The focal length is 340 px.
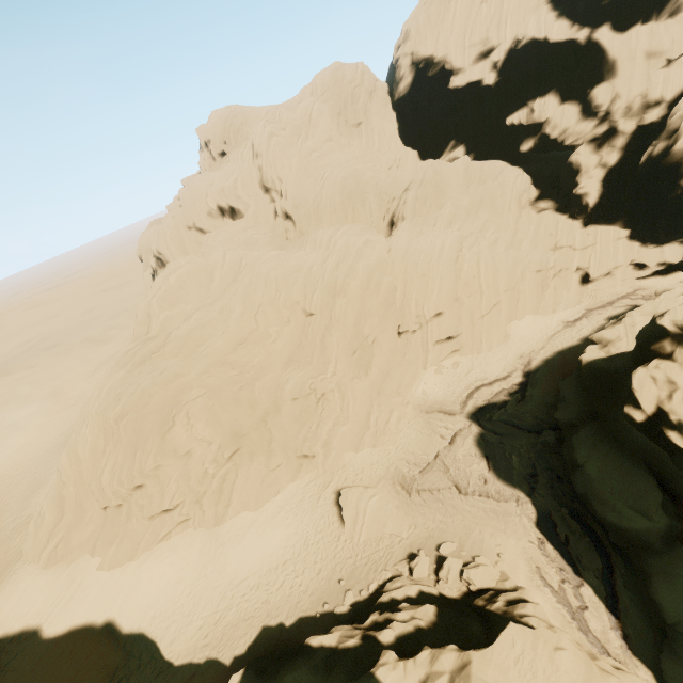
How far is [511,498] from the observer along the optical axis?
2083 centimetres

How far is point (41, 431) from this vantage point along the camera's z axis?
39562 millimetres

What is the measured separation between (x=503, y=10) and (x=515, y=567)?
49.9m

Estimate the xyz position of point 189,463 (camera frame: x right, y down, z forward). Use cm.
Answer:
(-1062, 853, 2384)

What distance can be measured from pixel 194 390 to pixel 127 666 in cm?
1612

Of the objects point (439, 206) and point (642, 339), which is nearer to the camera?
point (642, 339)

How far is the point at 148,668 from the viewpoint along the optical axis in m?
19.4

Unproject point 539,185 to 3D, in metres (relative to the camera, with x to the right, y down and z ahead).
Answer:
(20.96, -16.55, 36.16)

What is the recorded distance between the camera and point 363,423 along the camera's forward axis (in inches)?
1111

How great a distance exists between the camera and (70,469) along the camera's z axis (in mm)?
24297

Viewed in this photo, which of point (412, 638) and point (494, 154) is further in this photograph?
point (494, 154)

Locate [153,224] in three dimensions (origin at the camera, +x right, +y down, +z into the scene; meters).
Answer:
(-39.68, -24.62, 71.94)

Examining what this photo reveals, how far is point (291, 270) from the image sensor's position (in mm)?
30750

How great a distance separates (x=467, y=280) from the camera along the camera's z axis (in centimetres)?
2997

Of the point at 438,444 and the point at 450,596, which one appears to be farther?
the point at 438,444

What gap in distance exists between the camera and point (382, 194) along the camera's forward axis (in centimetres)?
4088

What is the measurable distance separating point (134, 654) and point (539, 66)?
57567 millimetres

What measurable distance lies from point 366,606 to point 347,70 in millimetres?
57089

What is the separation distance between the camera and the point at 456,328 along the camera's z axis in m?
30.9

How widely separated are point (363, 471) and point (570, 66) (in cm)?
4148

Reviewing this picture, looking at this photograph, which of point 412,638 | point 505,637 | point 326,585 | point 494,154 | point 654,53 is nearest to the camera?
point 505,637

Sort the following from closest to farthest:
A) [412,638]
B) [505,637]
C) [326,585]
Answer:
[505,637] < [412,638] < [326,585]

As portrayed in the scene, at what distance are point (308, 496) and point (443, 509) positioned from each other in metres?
9.70
